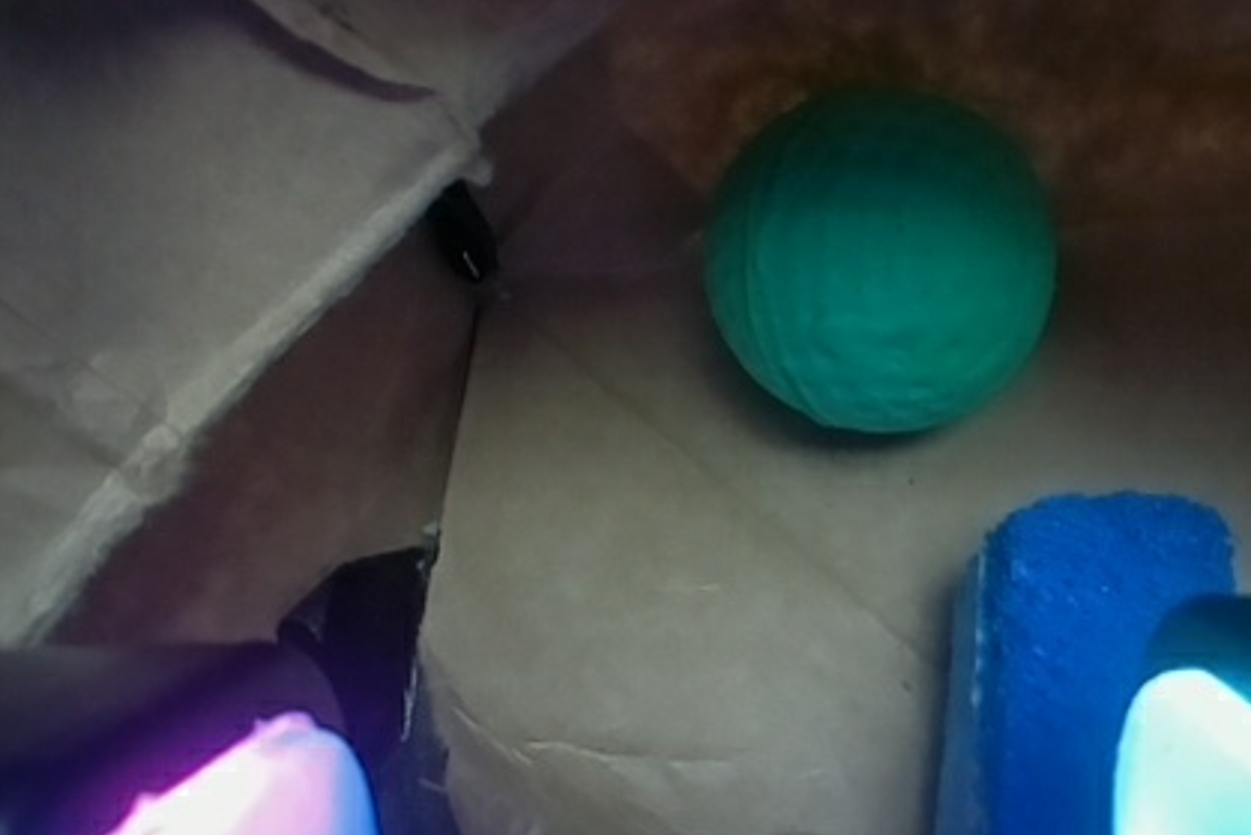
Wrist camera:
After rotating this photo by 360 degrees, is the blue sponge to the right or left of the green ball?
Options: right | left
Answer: right
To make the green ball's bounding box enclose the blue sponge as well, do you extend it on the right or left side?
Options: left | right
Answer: right
